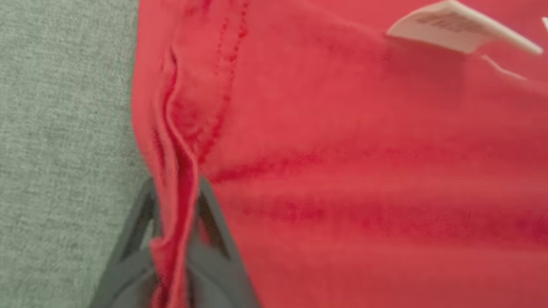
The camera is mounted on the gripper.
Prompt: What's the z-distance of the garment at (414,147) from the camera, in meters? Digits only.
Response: 0.144

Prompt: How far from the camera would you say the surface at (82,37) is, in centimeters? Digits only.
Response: 13.4

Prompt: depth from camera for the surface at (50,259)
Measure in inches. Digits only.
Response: 3.9

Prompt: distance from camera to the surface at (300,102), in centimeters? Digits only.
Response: 14.1

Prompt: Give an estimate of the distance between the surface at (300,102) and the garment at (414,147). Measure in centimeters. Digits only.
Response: 3.5

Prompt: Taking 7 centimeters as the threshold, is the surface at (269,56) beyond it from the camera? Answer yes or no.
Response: yes

